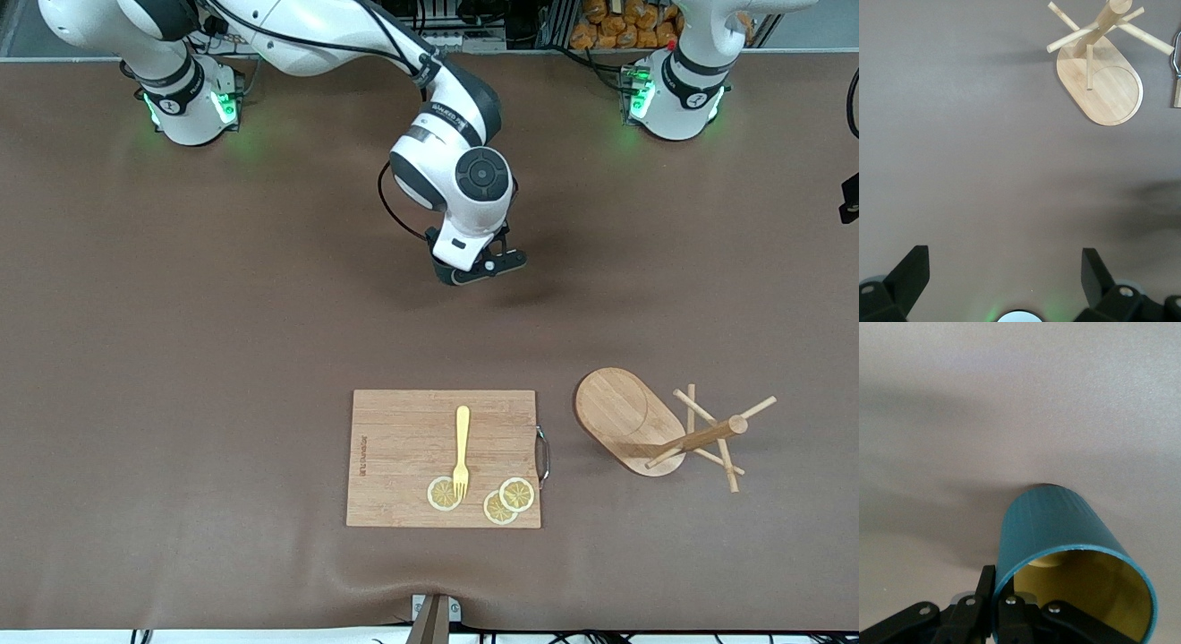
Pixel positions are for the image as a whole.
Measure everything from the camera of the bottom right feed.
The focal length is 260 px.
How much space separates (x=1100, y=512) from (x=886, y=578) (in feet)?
0.689

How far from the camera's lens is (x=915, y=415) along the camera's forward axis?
19.6 cm

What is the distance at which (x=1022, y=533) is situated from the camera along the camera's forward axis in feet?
0.466

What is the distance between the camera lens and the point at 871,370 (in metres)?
0.188

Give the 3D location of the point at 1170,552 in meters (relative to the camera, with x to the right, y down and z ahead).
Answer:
(0.129, 0.060, 0.223)

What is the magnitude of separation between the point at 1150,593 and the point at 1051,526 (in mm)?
58

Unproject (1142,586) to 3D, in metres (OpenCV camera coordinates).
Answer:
(0.065, 0.055, 0.138)

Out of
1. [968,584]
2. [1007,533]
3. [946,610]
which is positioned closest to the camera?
[946,610]

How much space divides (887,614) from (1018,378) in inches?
10.34

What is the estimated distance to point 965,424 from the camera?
0.644 ft

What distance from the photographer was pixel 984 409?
0.630ft

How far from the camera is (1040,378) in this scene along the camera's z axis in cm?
18.3

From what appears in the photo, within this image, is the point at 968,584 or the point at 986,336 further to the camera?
the point at 968,584

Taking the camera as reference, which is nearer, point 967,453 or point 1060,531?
point 1060,531

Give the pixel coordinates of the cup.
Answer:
(1068, 550)

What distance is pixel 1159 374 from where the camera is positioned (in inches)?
7.03

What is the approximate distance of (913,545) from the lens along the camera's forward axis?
0.233 m

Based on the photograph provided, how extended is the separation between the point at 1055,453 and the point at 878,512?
0.161 m
